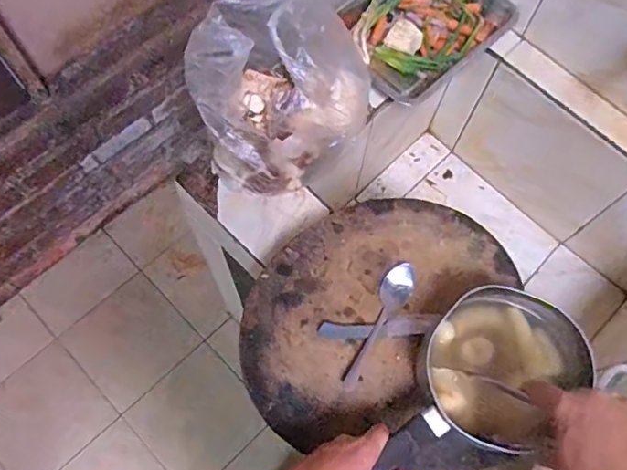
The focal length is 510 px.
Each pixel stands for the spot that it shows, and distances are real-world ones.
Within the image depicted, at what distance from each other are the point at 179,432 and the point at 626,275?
113.2cm

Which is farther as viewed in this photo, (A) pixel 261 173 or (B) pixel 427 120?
(B) pixel 427 120

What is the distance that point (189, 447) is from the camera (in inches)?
53.47

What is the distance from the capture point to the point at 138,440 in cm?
133.5

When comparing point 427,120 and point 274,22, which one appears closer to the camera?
point 274,22

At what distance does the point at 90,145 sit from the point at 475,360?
3.537 ft

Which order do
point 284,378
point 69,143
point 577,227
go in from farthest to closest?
point 69,143 → point 577,227 → point 284,378

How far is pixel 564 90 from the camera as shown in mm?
847

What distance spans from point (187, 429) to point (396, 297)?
0.969m

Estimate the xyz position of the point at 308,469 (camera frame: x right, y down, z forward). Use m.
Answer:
(-0.005, 0.218, 0.462)

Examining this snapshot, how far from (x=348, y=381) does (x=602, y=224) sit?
62.2cm

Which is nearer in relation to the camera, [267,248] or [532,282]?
[267,248]

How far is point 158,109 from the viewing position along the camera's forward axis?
1378 mm

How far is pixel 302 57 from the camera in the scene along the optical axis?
2.339ft

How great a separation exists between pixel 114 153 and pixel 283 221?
0.799 metres

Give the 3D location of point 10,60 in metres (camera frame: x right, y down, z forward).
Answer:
(-0.596, -0.341, 1.031)

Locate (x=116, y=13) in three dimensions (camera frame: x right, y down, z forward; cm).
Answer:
(-44.0, -49.4, 117.9)

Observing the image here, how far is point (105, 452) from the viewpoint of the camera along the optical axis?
130.8 cm

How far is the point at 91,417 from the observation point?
1329mm

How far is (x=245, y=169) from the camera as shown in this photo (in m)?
0.732

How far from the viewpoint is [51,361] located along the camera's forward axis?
1.388 metres

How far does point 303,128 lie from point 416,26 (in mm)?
278

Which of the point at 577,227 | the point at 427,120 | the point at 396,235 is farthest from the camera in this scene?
the point at 427,120
